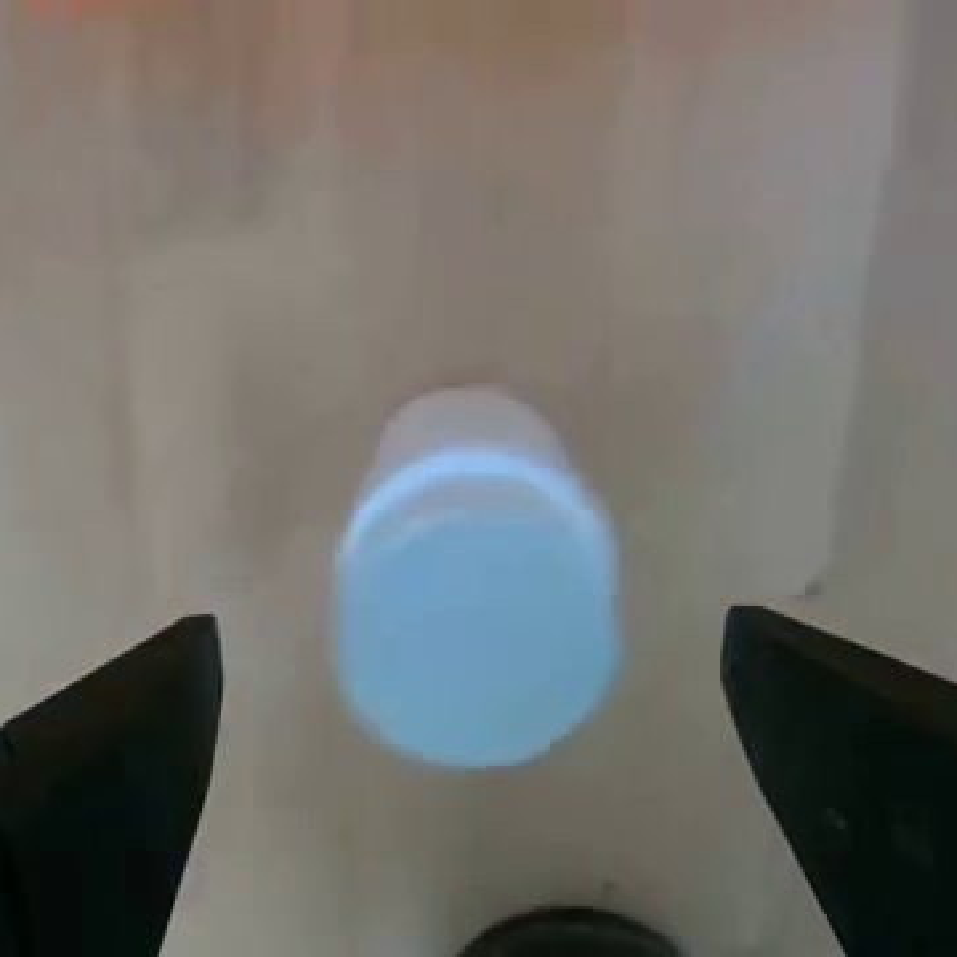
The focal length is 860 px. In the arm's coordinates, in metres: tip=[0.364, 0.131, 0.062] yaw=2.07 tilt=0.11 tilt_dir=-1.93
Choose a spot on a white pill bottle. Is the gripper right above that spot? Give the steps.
White pill bottle: at (477, 575)
Spot straight below the gripper: (467, 638)
Offset right in the image ≈ 0.000 m
Offset up in the image ≈ 0.013 m
Image right, in the arm's axes = (cos(yaw), sin(yaw)) = (cos(2.07), sin(2.07)) = (-0.479, 0.878)
Image up, in the arm's axes = (-sin(yaw), cos(yaw)) = (-0.878, -0.479)
Move = offset right × image right + offset up × image up = 0.000 × (-0.479, 0.878) + 0.013 × (-0.878, -0.479) = (-0.011, -0.006) m
New position = tip + move = (0.364, 0.131) + (-0.011, -0.006) = (0.353, 0.125) m
Length of the move = √((-0.011)² + (-0.006)²) = 0.013 m
Lined up (within 0.02 m)? 0.013 < 0.02, so yes
